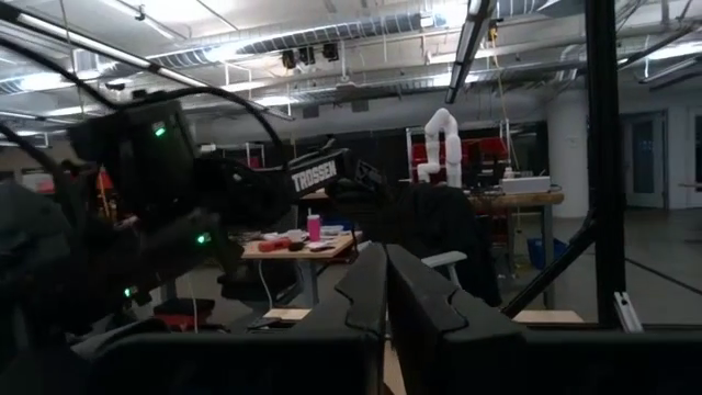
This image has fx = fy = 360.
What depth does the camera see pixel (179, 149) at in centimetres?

26 cm

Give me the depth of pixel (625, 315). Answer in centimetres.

63 cm

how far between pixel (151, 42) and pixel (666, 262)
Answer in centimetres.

593 cm

